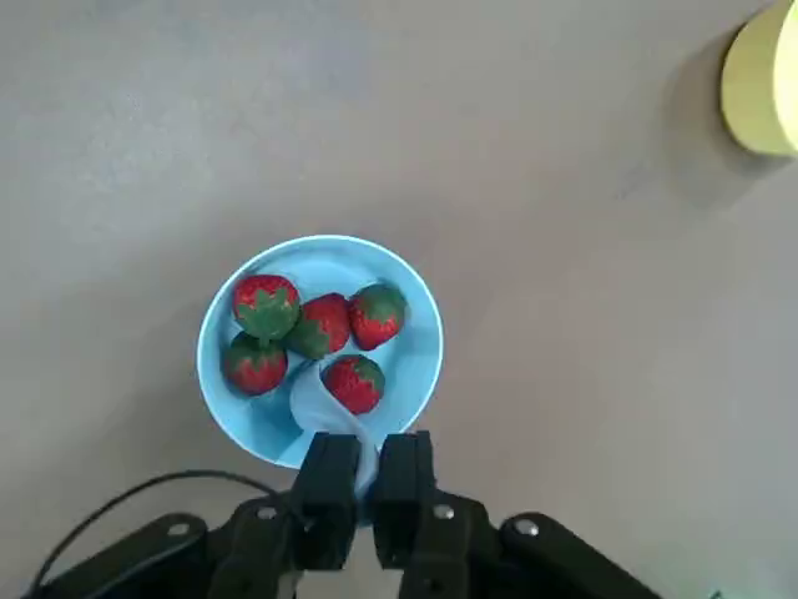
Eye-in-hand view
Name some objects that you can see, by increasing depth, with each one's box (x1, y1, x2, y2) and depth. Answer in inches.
1. red strawberry: [233, 275, 299, 339], 9.0 in
2. red strawberry: [223, 332, 287, 396], 9.2 in
3. red strawberry: [286, 293, 350, 359], 9.5 in
4. red strawberry: [323, 354, 385, 414], 9.7 in
5. light blue bowl: [197, 235, 444, 468], 9.8 in
6. red strawberry: [348, 283, 406, 351], 9.8 in
7. yellow cup: [721, 0, 798, 156], 12.2 in

